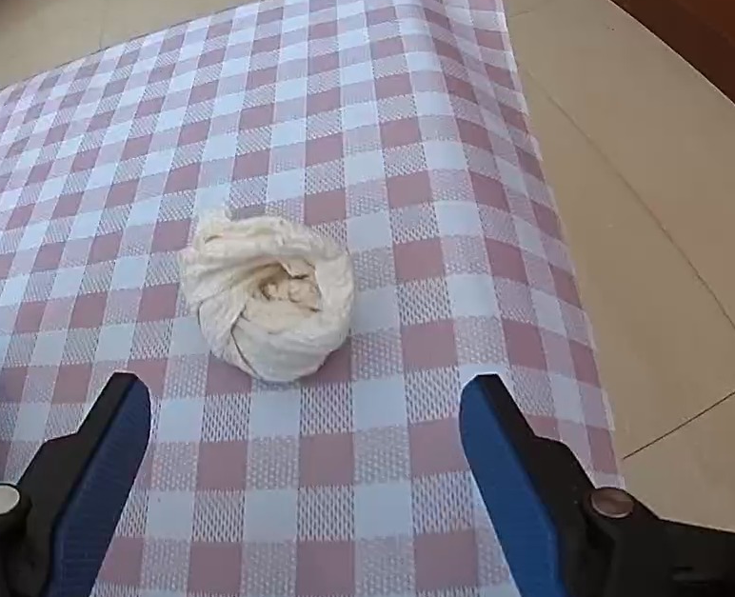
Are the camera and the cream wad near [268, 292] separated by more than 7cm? yep
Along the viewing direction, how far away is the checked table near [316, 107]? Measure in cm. 22.5
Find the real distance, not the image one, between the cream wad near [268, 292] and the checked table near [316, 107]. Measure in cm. 10.9
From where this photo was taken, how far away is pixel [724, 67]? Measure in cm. 75.1
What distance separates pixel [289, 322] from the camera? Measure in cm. 14.7
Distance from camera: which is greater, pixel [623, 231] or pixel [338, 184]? pixel [623, 231]
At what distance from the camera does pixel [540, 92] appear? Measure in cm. 86.6
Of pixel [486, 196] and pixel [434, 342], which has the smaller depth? pixel [434, 342]
